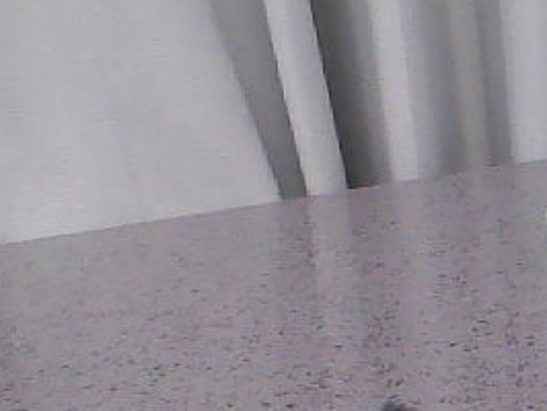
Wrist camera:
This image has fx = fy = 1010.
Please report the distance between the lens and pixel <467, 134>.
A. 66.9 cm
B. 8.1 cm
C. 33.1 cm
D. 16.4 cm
A.

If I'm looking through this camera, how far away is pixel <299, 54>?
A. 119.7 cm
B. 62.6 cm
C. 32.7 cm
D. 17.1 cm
B.

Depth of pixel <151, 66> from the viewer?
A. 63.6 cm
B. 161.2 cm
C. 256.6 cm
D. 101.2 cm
A.

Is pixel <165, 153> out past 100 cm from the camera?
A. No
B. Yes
A.

